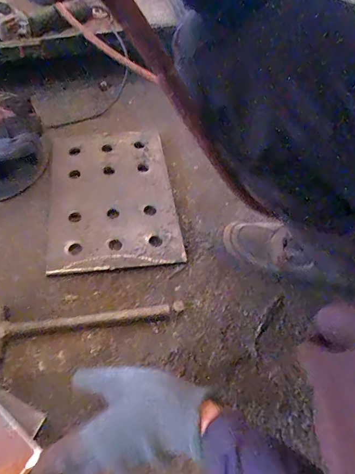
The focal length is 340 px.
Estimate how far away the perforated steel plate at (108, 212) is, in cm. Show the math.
Endpoints: (115, 133), (115, 270)
Actual size ~ 28.6 cm
Size in pixels = 270 - 133 = 137 px
Depth = focal length * actual size / size in pixels = 340 * 28.6 / 137 = 71.0 cm
